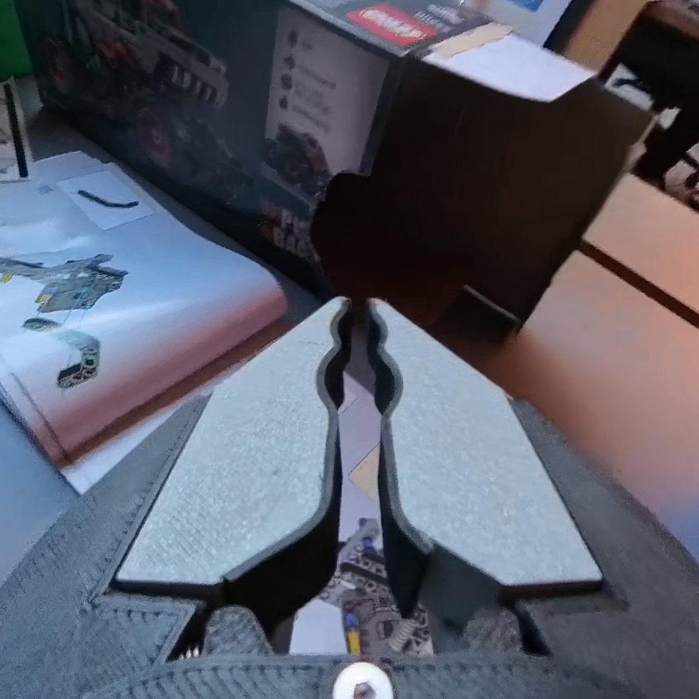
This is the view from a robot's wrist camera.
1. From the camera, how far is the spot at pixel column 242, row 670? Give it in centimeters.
around 5.2 centimeters
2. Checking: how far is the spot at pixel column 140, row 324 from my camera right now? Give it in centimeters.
around 22.7 centimeters
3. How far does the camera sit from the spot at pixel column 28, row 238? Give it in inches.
around 10.9 inches
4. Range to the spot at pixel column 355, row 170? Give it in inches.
around 9.0 inches
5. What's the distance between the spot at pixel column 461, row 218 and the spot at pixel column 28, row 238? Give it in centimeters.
around 24.1 centimeters
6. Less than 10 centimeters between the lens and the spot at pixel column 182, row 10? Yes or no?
no
